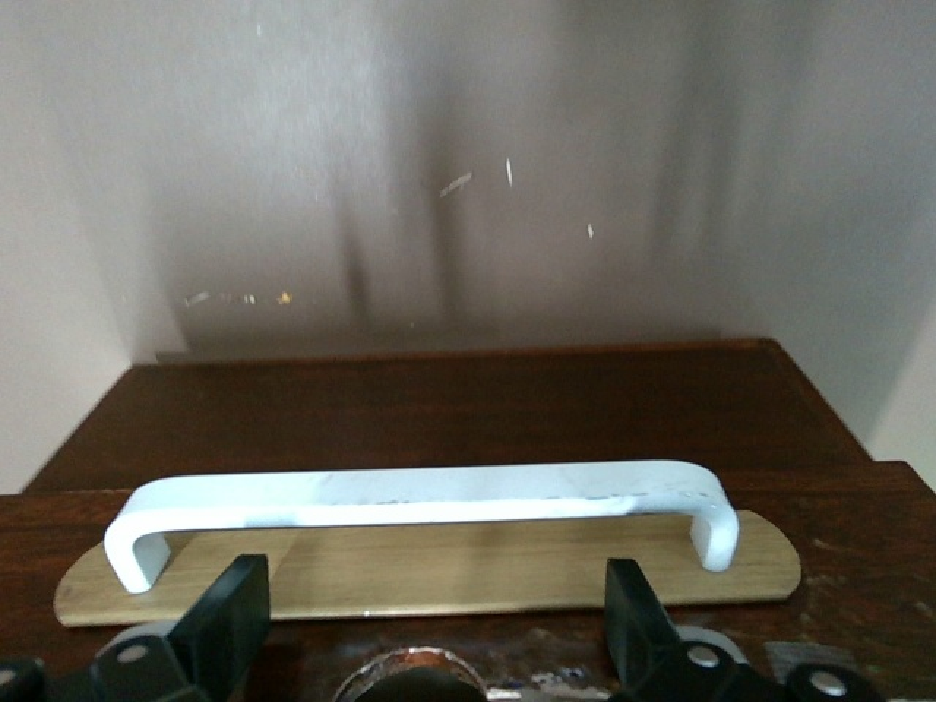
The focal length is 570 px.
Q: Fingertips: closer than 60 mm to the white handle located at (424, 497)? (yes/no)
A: yes
